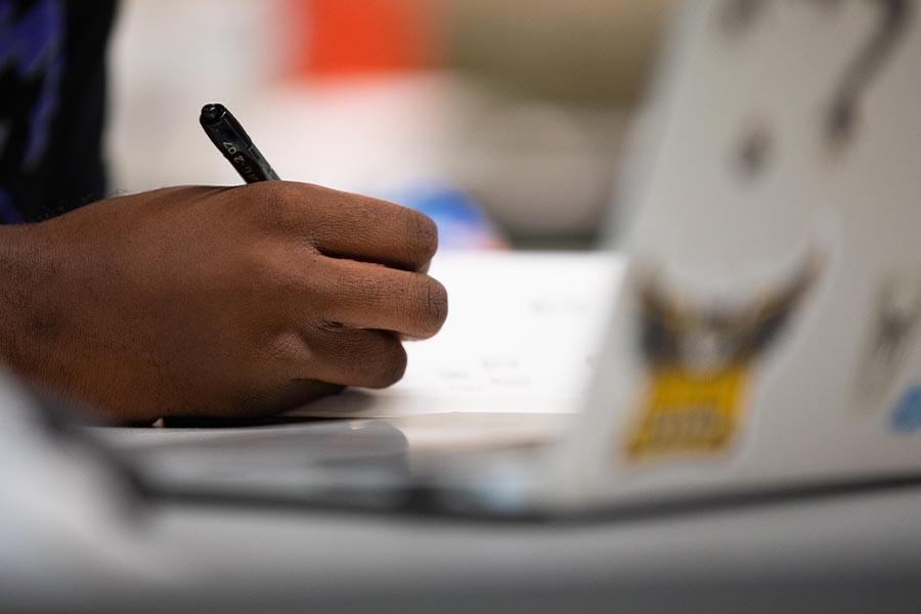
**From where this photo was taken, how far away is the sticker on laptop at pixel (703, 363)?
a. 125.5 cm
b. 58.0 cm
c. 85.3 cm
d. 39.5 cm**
d

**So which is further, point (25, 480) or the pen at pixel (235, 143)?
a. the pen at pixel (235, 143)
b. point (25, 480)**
a

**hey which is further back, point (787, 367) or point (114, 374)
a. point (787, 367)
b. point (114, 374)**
b

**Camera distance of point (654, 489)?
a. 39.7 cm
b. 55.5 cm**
a

